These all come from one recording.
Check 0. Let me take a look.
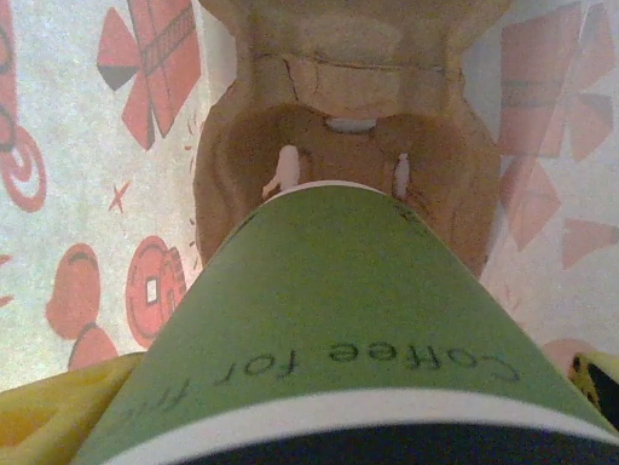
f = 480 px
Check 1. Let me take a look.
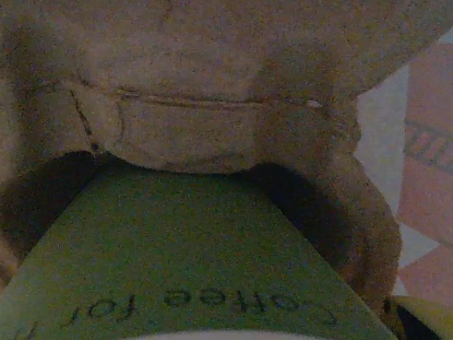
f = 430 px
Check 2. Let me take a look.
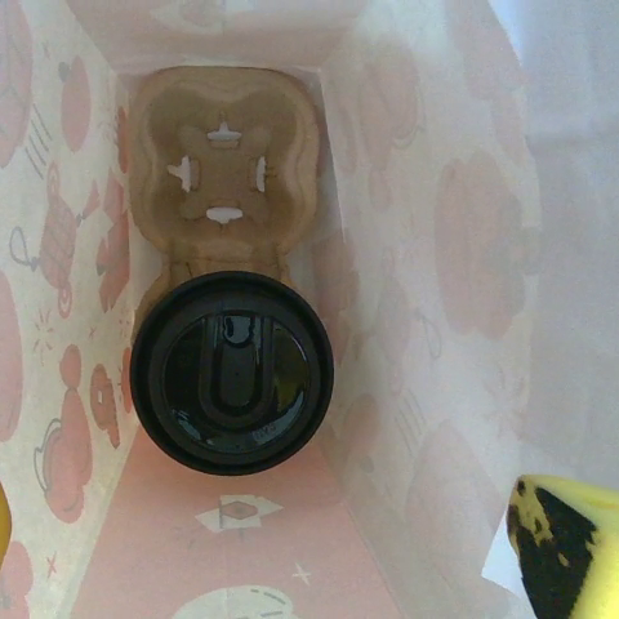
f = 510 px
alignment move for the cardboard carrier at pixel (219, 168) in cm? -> 2.1cm left, 1.2cm up
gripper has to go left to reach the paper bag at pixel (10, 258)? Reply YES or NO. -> YES
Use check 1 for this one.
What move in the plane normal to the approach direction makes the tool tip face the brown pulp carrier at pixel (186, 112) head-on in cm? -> 0.3cm left, 4.2cm up
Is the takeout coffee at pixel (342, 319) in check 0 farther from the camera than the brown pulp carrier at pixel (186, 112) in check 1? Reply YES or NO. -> NO
